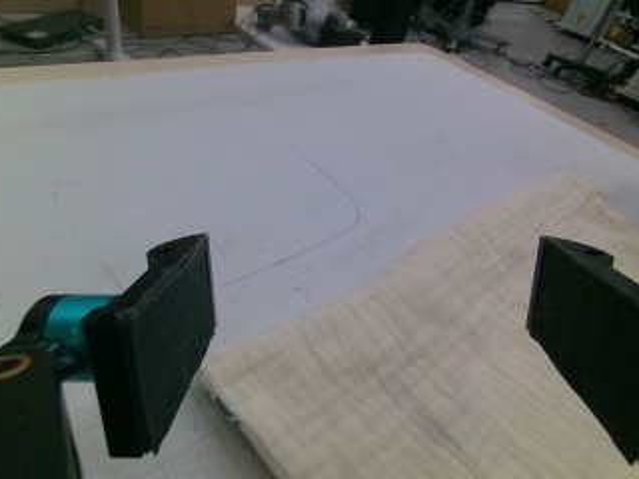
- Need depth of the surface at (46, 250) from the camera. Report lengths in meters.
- Looks like 0.196 meters.
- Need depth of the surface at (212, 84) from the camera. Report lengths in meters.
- Looks like 0.358 meters.
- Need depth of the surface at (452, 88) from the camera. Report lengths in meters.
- Looks like 0.469 meters.
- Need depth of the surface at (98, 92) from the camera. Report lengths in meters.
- Looks like 0.313 meters.
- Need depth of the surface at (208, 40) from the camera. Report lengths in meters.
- Looks like 2.261 meters.
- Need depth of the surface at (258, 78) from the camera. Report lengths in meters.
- Looks like 0.386 meters.
